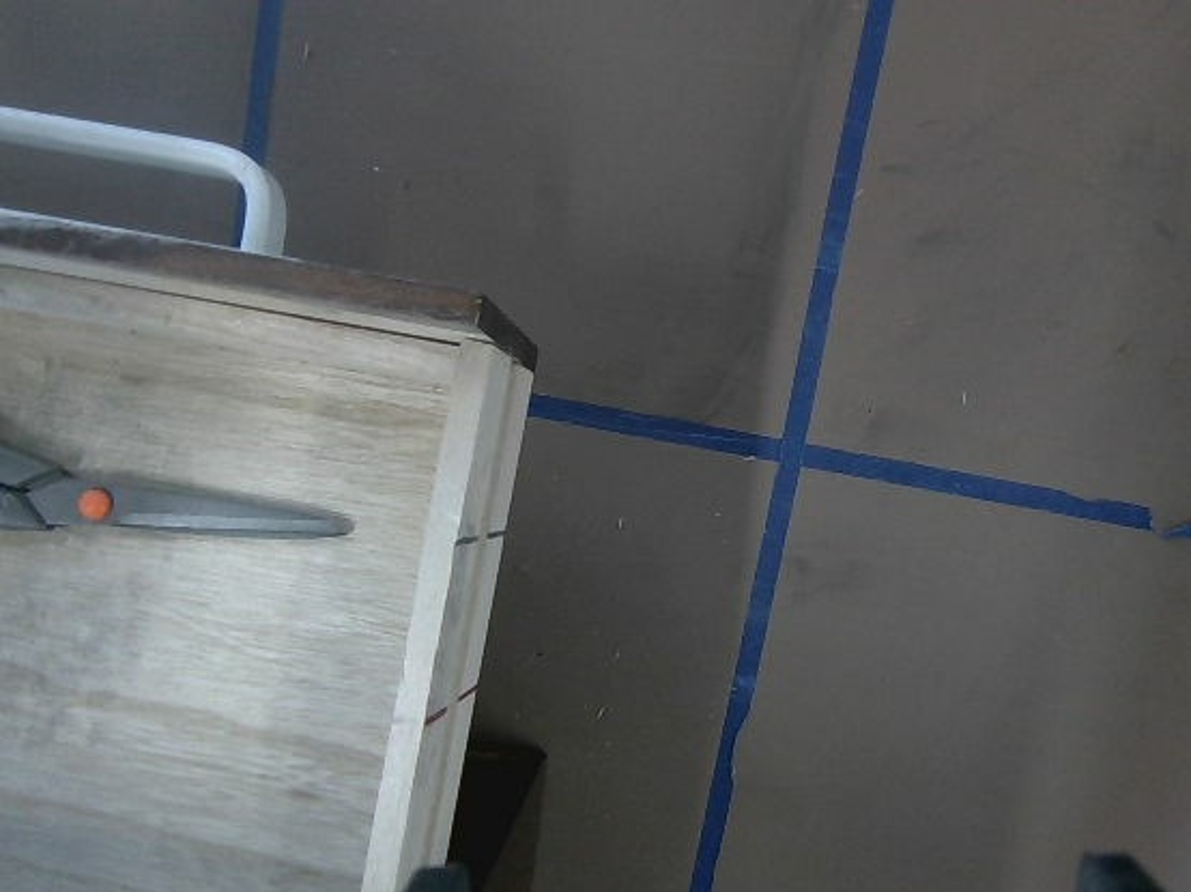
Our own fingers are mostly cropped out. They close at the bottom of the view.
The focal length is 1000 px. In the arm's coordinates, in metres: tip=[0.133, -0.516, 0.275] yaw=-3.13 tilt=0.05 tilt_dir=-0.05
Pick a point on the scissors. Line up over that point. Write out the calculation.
Scissors: at (46, 495)
Spot straight below the gripper: (754, 588)
Error right in the image ≈ -0.230 m
Error up in the image ≈ 0.055 m
Image right, in the arm's axes = (cos(yaw), sin(yaw)) = (cos(-3.13), sin(-3.13)) = (-1.000, -0.012)
Image up, in the arm's axes = (-sin(yaw), cos(yaw)) = (0.012, -1.000)
Move = error right × image right + error up × image up = -0.230 × (-1.000, -0.012) + 0.055 × (0.012, -1.000) = (0.231, -0.052) m
New position = tip + move = (0.133, -0.516) + (0.231, -0.052) = (0.364, -0.568) m
Distance to move = √(0.231² + (-0.052)²) = 0.237 m
Lined up before the move (within 0.02 m)? 0.237 ≥ 0.02, so no
